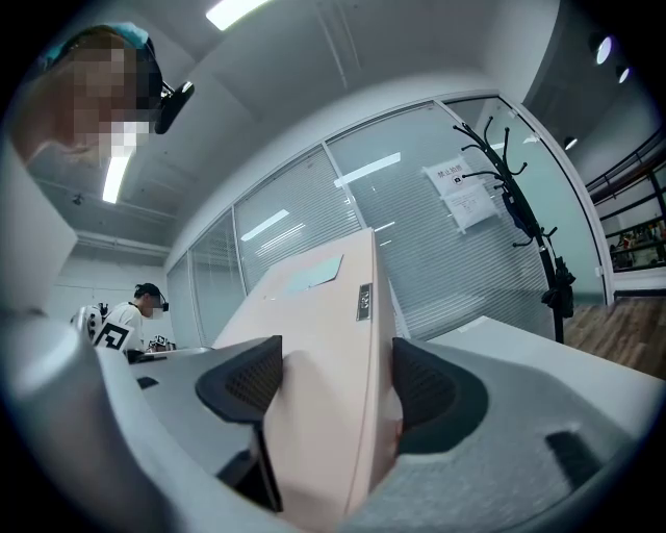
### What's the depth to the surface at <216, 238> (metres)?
The estimated depth of the surface at <216, 238> from the camera is 1.440 metres.

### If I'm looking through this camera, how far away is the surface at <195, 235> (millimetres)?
The range from the camera to the surface at <195, 235> is 1594 millimetres.

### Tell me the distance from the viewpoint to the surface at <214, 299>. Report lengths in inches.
From where the picture was taken, the surface at <214, 299> is about 53.6 inches away.

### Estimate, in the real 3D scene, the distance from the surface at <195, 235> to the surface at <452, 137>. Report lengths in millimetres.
The segment joining the surface at <195, 235> and the surface at <452, 137> has a length of 2798 millimetres.

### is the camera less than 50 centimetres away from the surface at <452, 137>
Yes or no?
No.

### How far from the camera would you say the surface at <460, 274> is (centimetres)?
In camera coordinates, the surface at <460, 274> has a depth of 73.3 centimetres.

